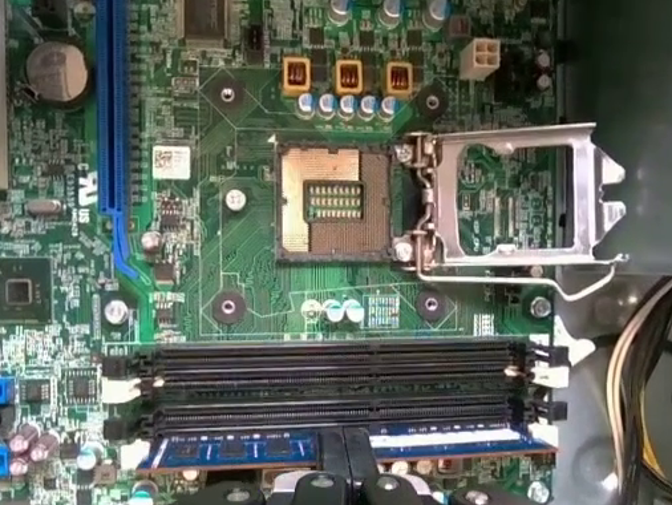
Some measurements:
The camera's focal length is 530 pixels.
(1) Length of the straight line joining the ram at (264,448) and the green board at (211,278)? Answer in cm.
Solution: 6.1 cm.
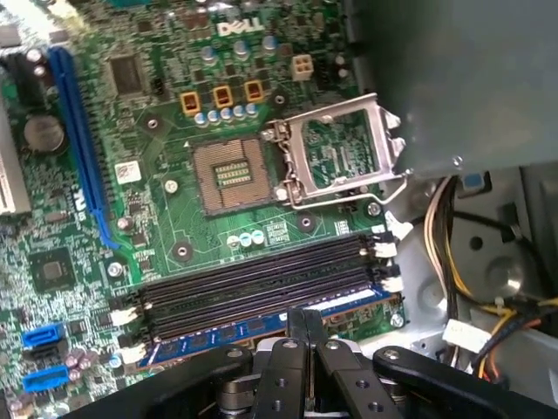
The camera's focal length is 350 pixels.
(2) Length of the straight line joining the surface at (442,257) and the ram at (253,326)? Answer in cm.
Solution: 12.9 cm.
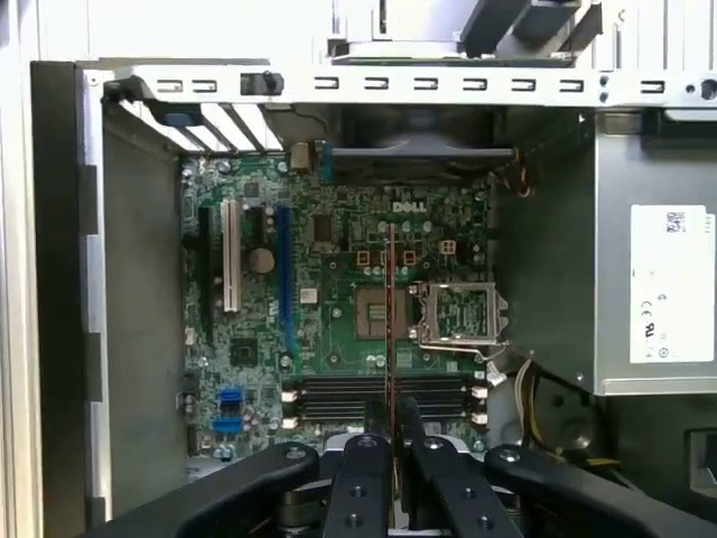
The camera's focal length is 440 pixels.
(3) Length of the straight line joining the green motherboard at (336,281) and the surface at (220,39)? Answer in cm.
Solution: 21.9 cm.
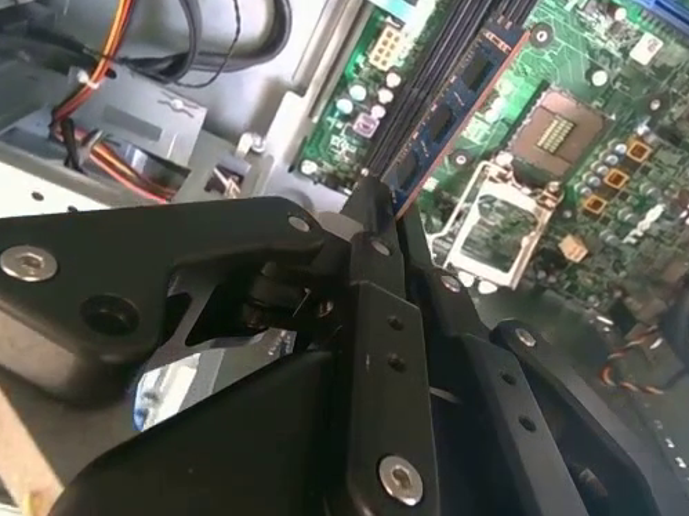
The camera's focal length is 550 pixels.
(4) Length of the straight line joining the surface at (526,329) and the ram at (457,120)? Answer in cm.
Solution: 5.4 cm.
